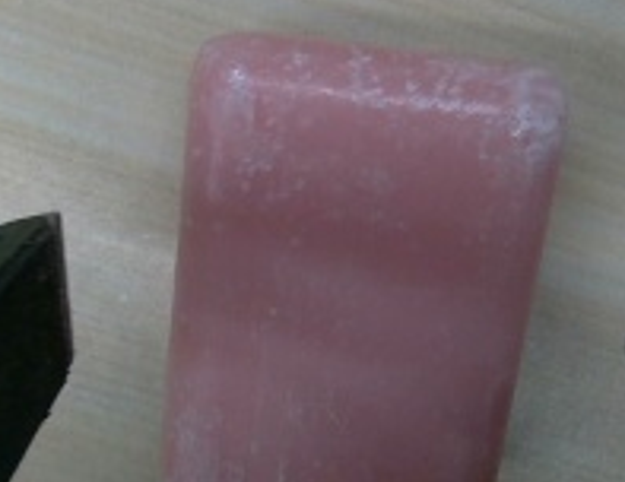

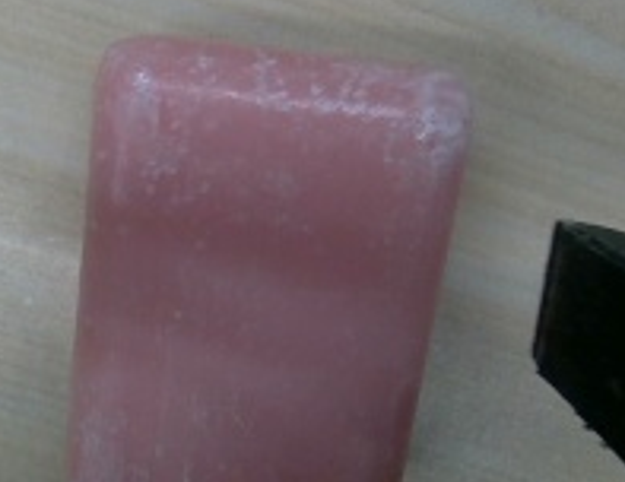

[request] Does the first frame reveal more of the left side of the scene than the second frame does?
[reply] yes
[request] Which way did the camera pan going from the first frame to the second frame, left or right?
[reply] right
